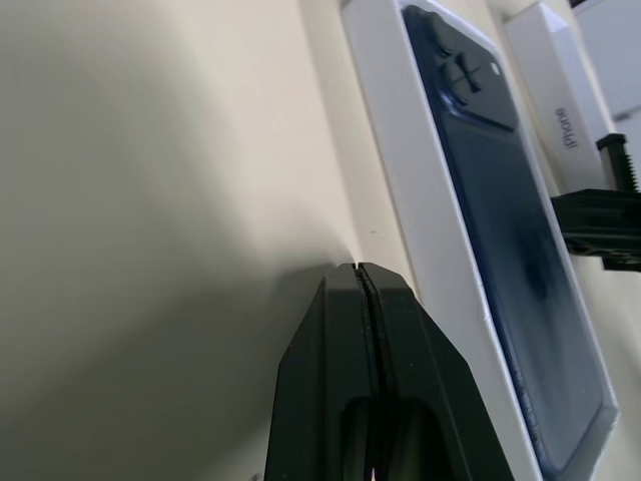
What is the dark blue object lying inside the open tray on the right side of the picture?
A smartphone
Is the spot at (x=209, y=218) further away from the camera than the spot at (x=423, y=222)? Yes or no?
no
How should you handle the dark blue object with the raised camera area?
Grip it gently by its edges and avoid scraping the camera lenses.
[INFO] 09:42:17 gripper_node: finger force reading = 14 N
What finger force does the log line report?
The log line reports a finger force of 14 N.
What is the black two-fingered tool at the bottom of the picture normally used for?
Gripping and picking up objects
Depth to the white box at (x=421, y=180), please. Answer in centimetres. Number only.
12.0
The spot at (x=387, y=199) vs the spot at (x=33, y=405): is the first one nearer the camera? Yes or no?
no
